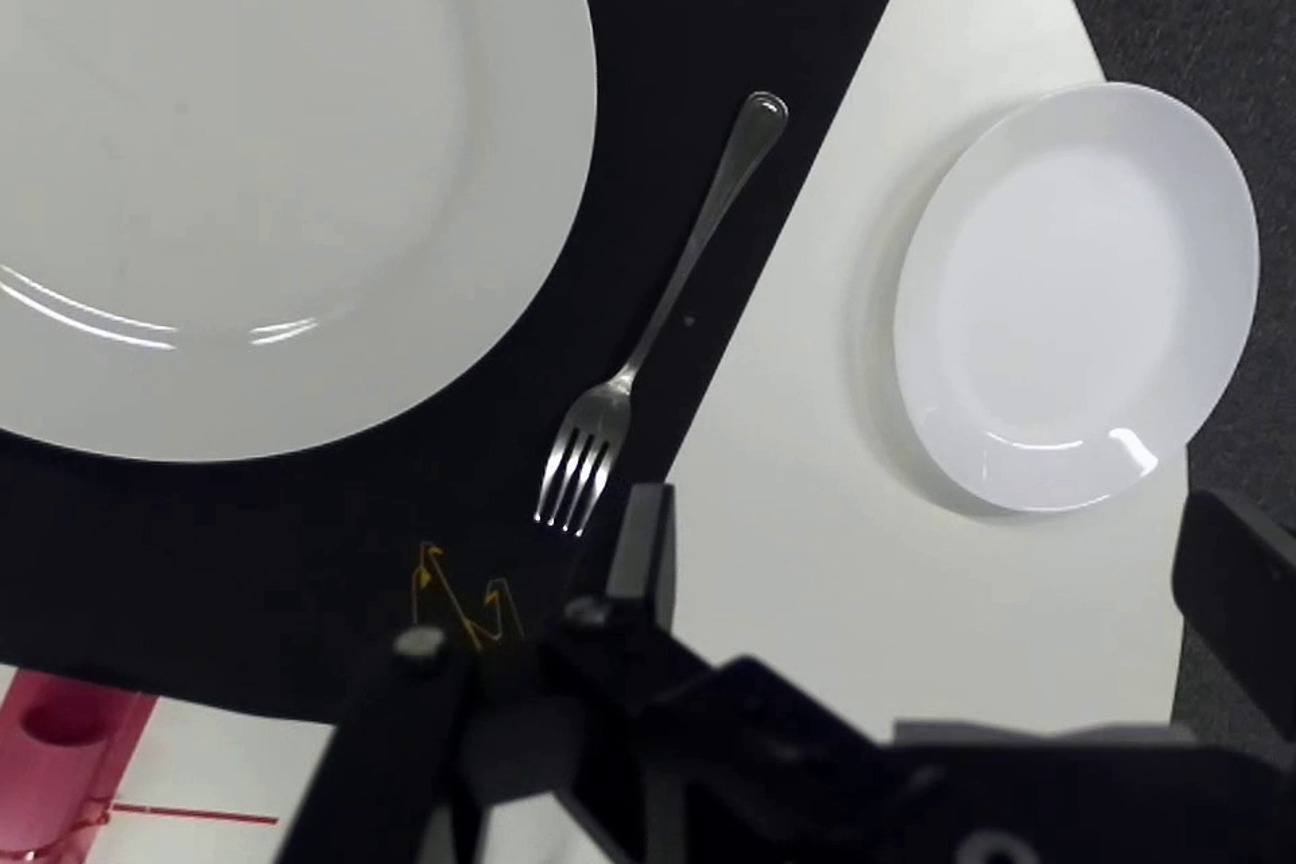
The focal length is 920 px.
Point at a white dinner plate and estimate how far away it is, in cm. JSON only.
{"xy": [1081, 263], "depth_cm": 41.4}
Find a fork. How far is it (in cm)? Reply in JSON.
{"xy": [596, 422], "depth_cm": 35.4}
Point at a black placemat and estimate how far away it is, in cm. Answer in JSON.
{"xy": [189, 580], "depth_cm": 32.3}
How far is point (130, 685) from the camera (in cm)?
32.6
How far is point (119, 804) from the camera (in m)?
0.34
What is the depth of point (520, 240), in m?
0.31
